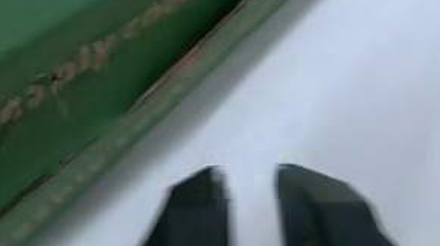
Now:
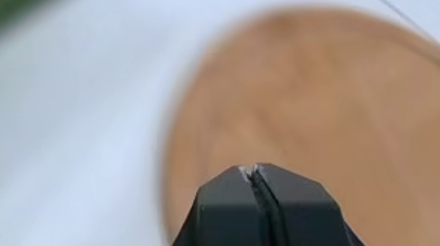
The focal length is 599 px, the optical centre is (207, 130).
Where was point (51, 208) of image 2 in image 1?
[438, 104]
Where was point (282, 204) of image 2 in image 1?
on the gripper
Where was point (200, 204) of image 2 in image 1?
on the gripper
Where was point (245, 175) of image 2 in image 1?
on the gripper
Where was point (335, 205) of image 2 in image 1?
on the gripper
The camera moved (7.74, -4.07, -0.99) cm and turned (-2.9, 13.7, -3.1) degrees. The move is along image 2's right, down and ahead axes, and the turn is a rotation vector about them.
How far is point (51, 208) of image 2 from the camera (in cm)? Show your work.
In image 1: (438, 104)
Lens distortion: small
Corrected for the turn = (438, 104) rotated by (2.9, -13.7, 3.1) degrees = (287, 84)
Disparity in x = 287 - 51 = 236 px
Pixels from centre = 287 - 207 = 80 px
Depth = (focal length * move right - pixels from centre * move ahead) / disparity = (599 * 7.74 - 80 * (-0.99)) / 236 = (4636.26 - (-79.2)) / 236 = 4715.46 / 236 = 20.0 cm
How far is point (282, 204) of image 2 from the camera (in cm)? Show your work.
In image 1: it moves with the camera, so can't triangulate
Estimated depth ~ 7.6 cm
